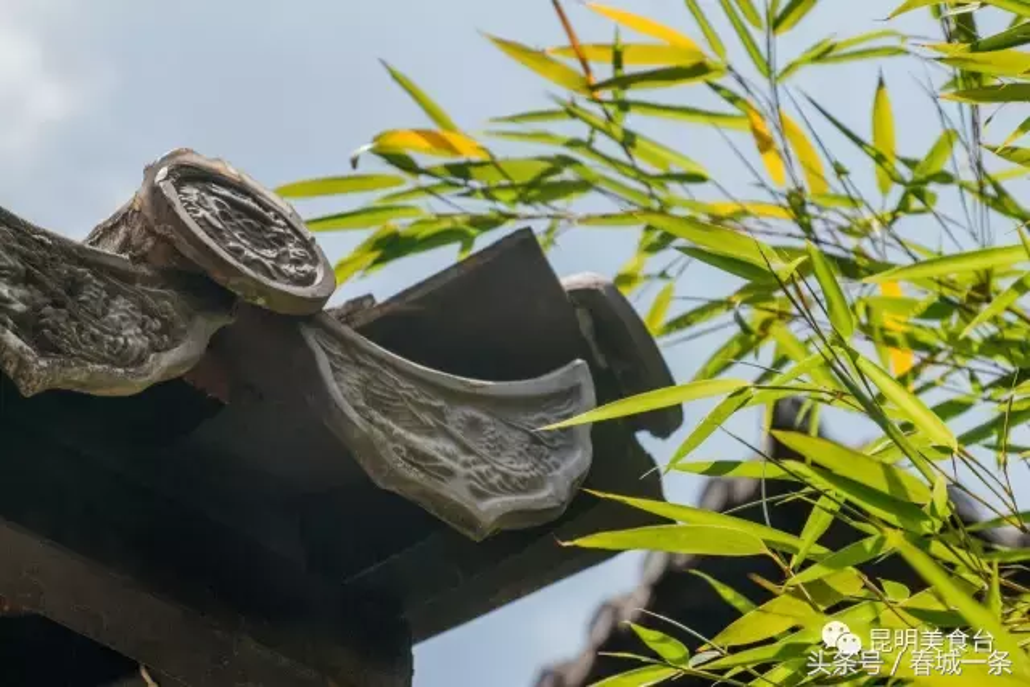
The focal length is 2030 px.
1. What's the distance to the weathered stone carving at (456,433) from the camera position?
Estimated at 1119 mm.
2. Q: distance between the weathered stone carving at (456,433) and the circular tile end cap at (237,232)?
I get 168 mm.
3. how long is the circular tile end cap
Looks like 115 mm.
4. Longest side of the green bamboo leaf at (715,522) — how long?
123 mm.
